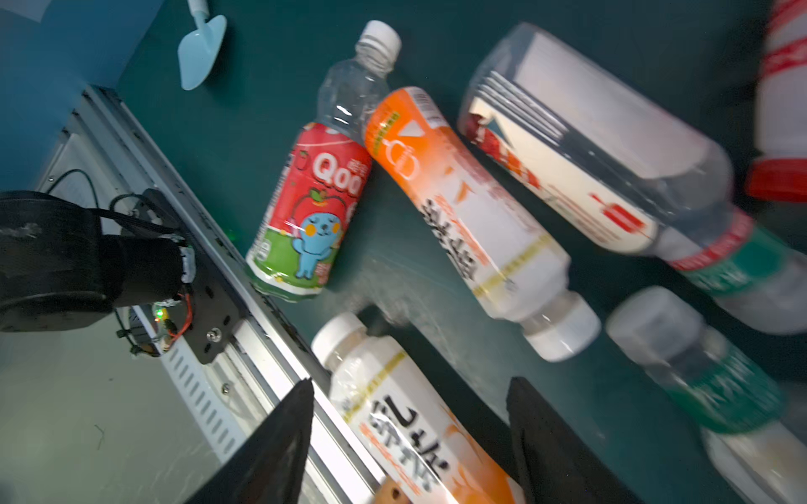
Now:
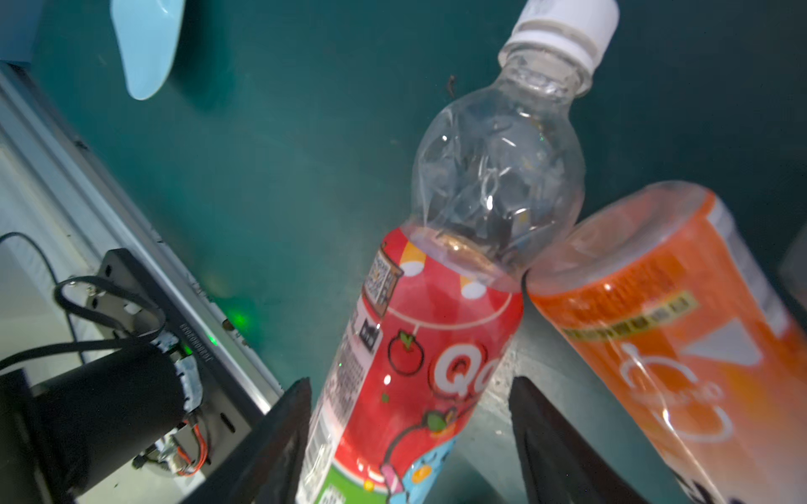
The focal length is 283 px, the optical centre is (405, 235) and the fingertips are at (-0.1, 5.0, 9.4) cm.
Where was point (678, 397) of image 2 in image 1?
[402, 158]
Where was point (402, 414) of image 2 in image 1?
[298, 189]
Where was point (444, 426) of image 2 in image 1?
[320, 200]
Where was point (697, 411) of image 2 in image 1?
[408, 162]
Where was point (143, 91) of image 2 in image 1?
[190, 85]
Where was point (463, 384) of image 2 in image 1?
[328, 175]
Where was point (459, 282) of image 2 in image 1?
[325, 128]
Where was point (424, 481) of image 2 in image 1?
[313, 236]
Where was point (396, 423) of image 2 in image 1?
[295, 195]
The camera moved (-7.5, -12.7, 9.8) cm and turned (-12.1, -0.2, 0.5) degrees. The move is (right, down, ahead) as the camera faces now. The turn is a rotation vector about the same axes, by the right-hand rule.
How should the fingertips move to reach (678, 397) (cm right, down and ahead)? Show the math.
Same point in image 1: (402, 158)
Lens distortion: small
Corrected for the turn = (402, 158) rotated by (12.1, 0.2, -0.5) degrees = (402, 89)
Disparity in y = 89 − 397 = -308 px
Pixels from centre = 89 − 235 = -146 px
Depth = (focal length × move down − pixels from centre × move ahead) ÷ disparity = (283 × (-12.7) − (-146) × 9.8) ÷ (-308) = (-3594.1 − (-1430.8)) ÷ (-308) = -2163.3 ÷ (-308) = 7.0 cm
Right of the camera ≈ 6.8 cm
Down from the camera ≈ 3.8 cm
From the fingertips = (right, down, depth) − fingertips = (6.8, 3.8, 7.0) − (-0.1, 5.0, 9.4) = (6.9, -1.2, -2.4) cm
Between the fingers? no
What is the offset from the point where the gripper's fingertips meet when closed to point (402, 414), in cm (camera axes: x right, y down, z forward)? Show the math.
Same point in image 1: (298, 189)
Lens distortion: small
Corrected for the turn = (298, 189) rotated by (12.1, 0.2, -0.5) degrees = (292, 126)
Disparity in y = 126 − 414 = -288 px
Pixels from centre = 126 − 235 = -109 px
Depth = (focal length × move down − pixels from centre × move ahead) ÷ disparity = (283 × (-12.7) − (-109) × 9.8) ÷ (-288) = (-3594.1 − (-1068.2)) ÷ (-288) = -2525.9 ÷ (-288) = 8.8 cm
Right of the camera ≈ -0.1 cm
Down from the camera ≈ 5.2 cm
From the fingertips = (right, down, depth) − fingertips = (-0.1, 5.2, 8.8) − (-0.1, 5.0, 9.4) = (0.0, 0.2, -0.6) cm
Between the fingers? yes
